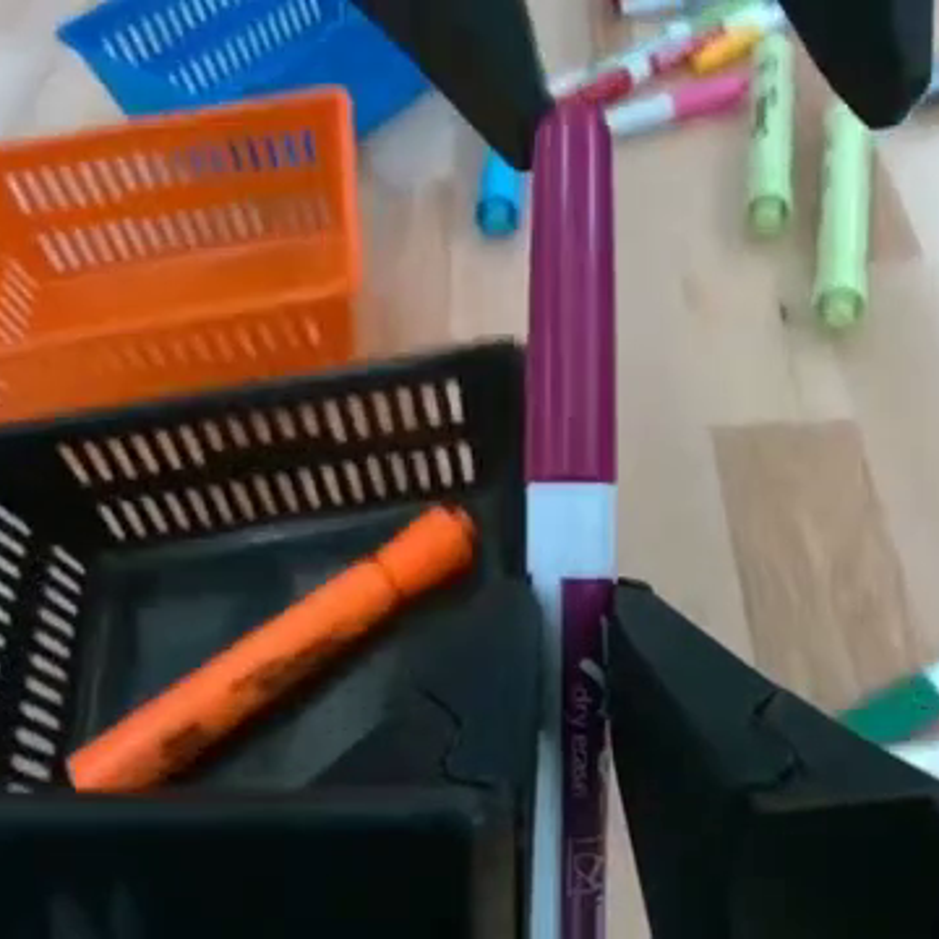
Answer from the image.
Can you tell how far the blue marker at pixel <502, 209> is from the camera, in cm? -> 33.2 cm
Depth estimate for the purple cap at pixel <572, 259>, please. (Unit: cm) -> 9.9 cm
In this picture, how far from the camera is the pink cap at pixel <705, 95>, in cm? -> 37.0 cm
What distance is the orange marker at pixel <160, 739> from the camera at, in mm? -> 210 mm
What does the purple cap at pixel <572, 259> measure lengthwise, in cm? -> 4.6 cm
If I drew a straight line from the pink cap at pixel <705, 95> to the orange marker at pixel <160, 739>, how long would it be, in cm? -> 33.3 cm
